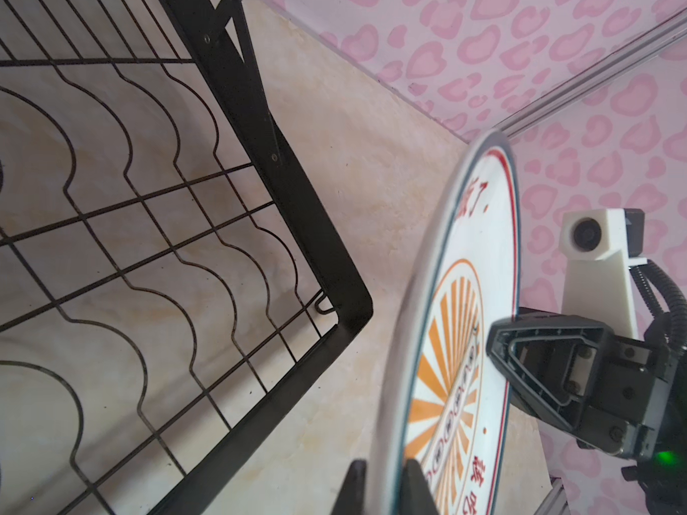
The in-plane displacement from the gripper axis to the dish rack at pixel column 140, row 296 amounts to 16 cm left and 2 cm down.
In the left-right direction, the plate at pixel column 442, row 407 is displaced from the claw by 2 cm right.
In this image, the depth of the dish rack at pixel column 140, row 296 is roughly 23 cm.
